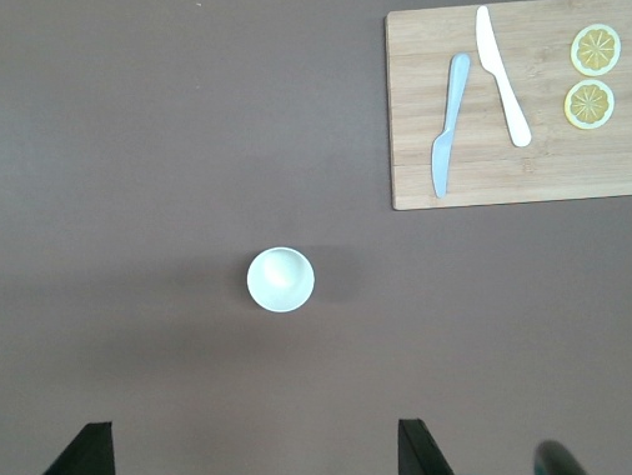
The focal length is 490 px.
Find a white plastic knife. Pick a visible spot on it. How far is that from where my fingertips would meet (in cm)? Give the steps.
Where the fingertips would meet: pixel (256, 428), depth ~ 16.4 cm
White plastic knife: pixel (491, 61), depth ~ 58.2 cm
Forward = object depth - fingertip depth = 58.2 - 16.4 = 41.8 cm
Right of the fingertips ~ 25.8 cm
Down from the fingertips ~ -29.0 cm
Distance = sqrt(forward**2 + right**2 + down**2) = sqrt(41.8**2 + 25.8**2 + (-29.0)**2) = 57.0 cm
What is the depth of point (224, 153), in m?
0.616
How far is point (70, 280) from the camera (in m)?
0.644
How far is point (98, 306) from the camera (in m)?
0.648
